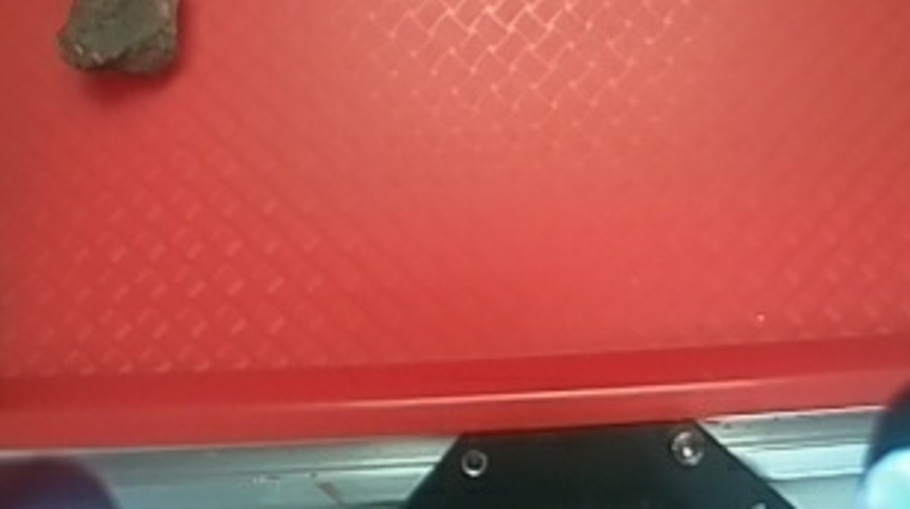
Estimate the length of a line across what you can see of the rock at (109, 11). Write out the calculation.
Real span ≈ 3.1 cm
Opposite edges: (71, 9), (179, 16)
Apparent span = √((179 − 71)² + (16 − 9)²) = 108 px
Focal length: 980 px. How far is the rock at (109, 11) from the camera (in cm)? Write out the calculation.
Distance from the camera = focal length × real span / apparent span = 980 × 3.1 / 108 = 28.1 cm
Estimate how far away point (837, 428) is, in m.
0.292
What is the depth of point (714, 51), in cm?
29.6
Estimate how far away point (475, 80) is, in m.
0.294
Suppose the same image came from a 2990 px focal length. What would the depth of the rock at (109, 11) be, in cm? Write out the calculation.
Distance from the camera = focal length × real span / apparent span = 2990 × 3.1 / 108 = 85.8 cm
